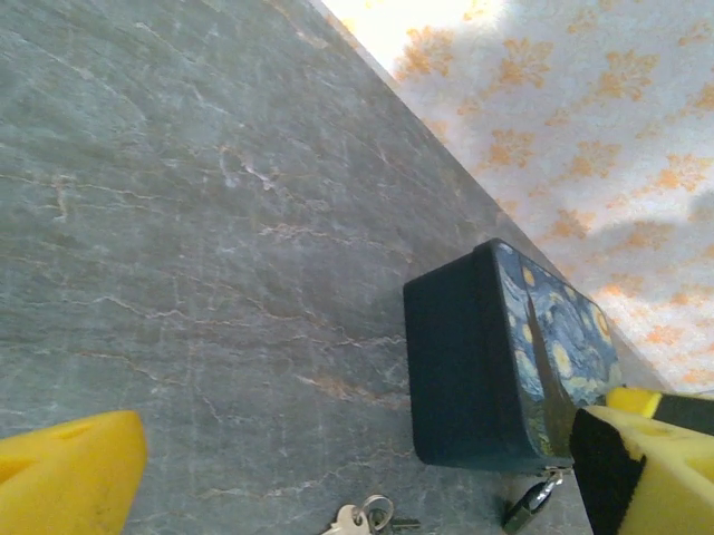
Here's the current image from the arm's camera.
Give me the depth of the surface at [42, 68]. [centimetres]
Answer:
19.3 centimetres
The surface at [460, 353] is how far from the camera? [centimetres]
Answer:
25.5 centimetres
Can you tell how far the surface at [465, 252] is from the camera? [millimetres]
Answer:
403 millimetres
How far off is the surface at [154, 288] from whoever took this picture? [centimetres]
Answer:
19.0 centimetres
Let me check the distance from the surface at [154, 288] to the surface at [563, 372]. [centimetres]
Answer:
23.3 centimetres
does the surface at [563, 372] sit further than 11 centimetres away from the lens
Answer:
Yes
